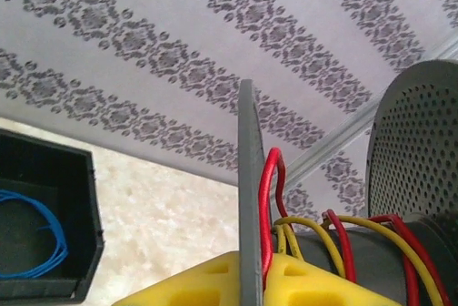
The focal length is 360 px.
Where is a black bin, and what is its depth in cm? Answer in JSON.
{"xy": [52, 173], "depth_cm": 46.7}
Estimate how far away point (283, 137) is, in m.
0.80
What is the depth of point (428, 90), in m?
0.13
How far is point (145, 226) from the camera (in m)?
0.57
